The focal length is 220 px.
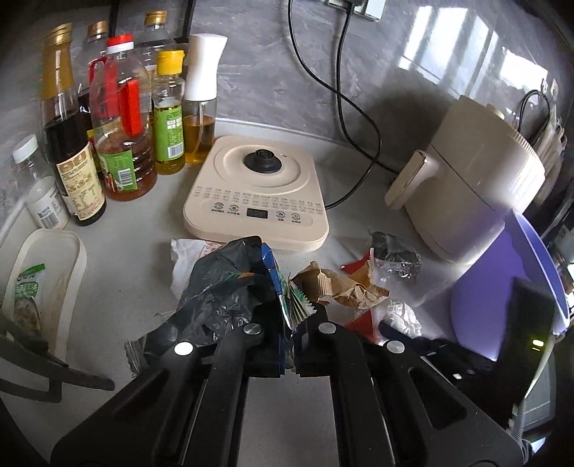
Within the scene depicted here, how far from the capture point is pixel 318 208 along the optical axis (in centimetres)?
27.7

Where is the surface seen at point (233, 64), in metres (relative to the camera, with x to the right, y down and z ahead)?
(-0.087, -0.269, 0.276)

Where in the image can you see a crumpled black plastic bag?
(215, 287)

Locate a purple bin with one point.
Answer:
(502, 287)

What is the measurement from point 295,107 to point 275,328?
1.187ft

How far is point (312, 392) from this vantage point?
0.156m

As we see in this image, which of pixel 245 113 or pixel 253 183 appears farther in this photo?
pixel 245 113

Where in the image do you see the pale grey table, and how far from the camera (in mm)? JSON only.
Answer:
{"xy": [136, 252], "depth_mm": 204}

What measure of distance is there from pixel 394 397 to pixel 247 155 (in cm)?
32.9

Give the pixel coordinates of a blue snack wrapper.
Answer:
[278,287]

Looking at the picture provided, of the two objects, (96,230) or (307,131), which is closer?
(96,230)

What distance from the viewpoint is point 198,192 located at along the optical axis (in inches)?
9.68

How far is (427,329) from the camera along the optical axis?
22.2 cm

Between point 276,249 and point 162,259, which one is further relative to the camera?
point 276,249

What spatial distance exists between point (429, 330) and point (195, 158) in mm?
426

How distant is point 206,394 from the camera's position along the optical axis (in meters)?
0.046

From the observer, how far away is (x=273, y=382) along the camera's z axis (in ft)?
0.517

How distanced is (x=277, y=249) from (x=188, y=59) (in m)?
0.284

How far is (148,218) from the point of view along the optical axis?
237 mm

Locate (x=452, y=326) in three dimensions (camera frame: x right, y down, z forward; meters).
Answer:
(0.235, 0.135, 0.225)

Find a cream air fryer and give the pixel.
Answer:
[477,187]

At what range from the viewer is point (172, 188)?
28.1cm
